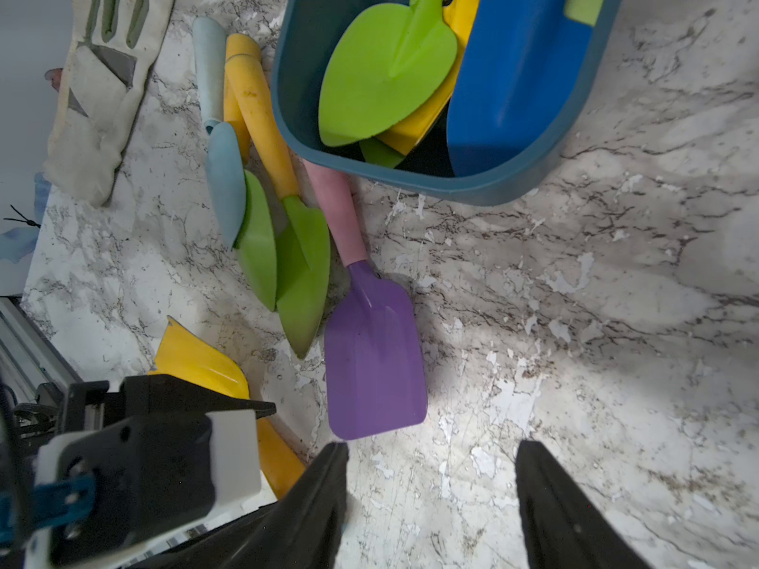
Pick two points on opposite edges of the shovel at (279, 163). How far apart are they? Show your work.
True size: about 19.6 cm
Edges: (257, 59), (316, 332)
Size in the image = sqrt((316 - 257)^2 + (332 - 59)^2) = 279 px
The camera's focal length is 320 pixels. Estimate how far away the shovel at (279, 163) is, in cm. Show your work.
Depth = focal length * true size / size in the image = 320 * 19.6 / 279 = 22.5 cm
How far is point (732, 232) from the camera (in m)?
0.15
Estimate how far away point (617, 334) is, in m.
0.16
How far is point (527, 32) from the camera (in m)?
0.16
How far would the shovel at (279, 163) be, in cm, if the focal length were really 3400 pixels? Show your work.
Depth = focal length * true size / size in the image = 3400 * 19.6 / 279 = 238.9 cm
